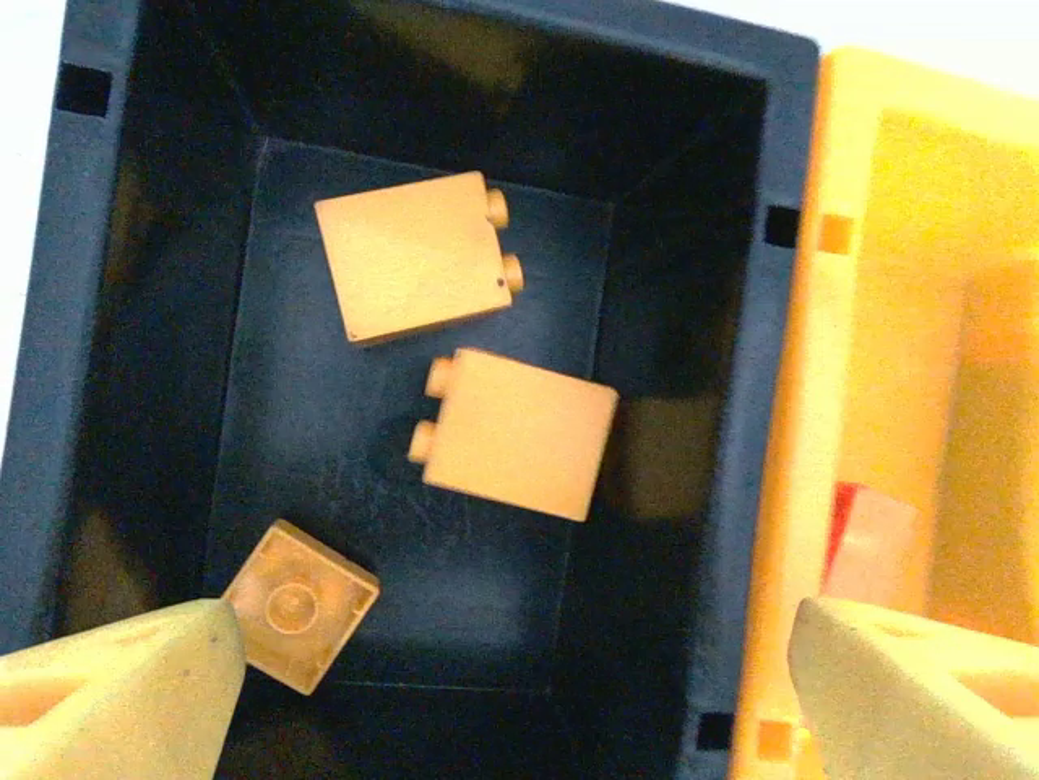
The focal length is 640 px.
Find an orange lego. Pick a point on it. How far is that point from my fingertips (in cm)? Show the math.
Where the fingertips would meet: pixel (515, 633), depth: about 9.3 cm
Orange lego: pixel (297, 593), depth: about 15.8 cm
Ahead = object depth - fingertip depth = 15.8 - 9.3 = 6.5 cm
Right of the fingertips: about -5.3 cm
Down from the fingertips: about 1.5 cm
Straight-line distance = sqrt(ahead^2 + right^2 + down^2) = sqrt(6.5^2 + (-5.3)^2 + 1.5^2) = 8.5 cm
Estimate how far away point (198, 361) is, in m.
0.141
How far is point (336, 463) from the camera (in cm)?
17.2
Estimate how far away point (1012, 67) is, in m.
0.212
